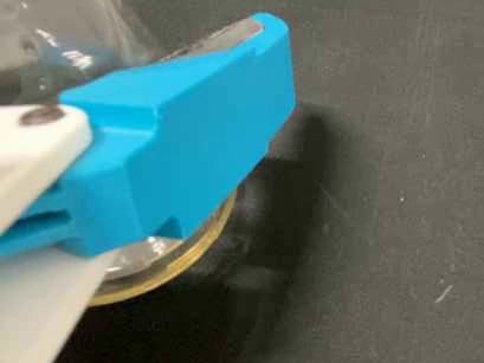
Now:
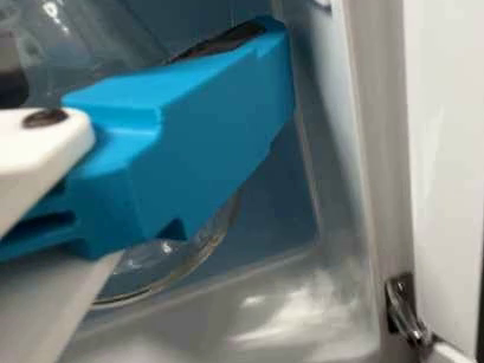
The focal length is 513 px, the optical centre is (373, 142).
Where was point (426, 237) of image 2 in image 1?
out of view
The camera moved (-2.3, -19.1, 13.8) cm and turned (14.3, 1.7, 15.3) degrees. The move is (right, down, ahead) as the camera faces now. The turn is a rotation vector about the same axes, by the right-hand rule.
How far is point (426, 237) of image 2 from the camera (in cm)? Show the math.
In image 1: out of view, so can't triangulate
Depth ≈ 17.8 cm
